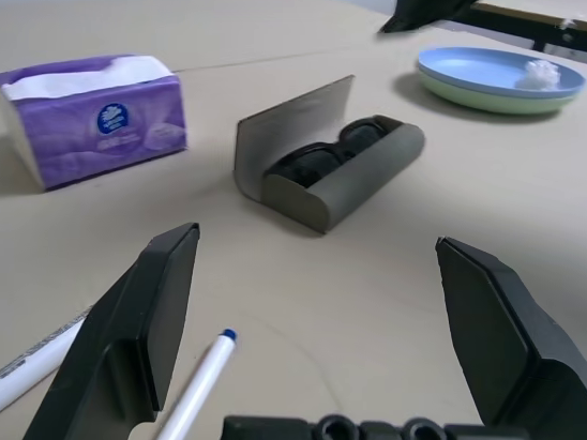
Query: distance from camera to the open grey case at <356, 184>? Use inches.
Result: 12 in
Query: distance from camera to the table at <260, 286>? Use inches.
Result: 10 in
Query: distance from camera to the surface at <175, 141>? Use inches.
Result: 14 in
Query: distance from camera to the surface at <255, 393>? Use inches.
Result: 8 in
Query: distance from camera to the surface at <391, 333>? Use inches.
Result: 9 in
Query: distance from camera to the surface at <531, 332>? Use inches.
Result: 3 in
